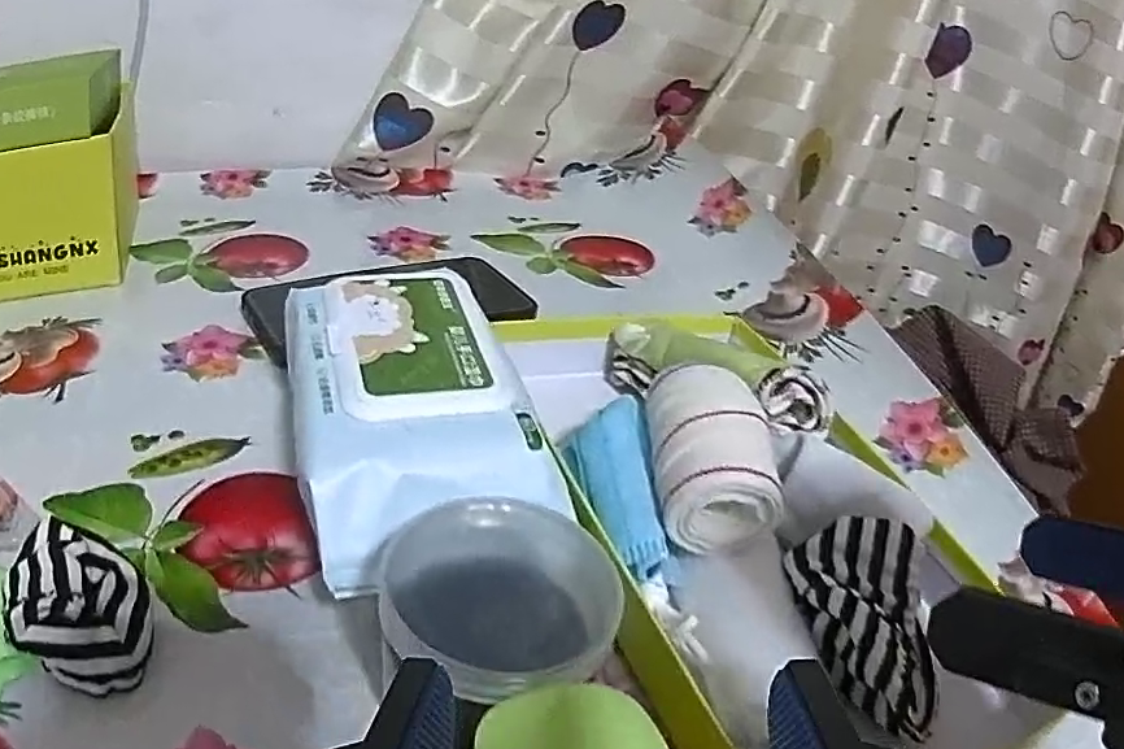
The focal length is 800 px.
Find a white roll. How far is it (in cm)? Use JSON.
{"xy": [713, 445], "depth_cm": 28.5}
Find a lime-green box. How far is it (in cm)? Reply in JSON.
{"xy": [21, 223], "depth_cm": 35.3}
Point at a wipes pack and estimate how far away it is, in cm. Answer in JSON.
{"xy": [410, 405], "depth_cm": 27.1}
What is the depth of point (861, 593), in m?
0.281
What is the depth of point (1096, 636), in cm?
12.8
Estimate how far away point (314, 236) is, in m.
0.500
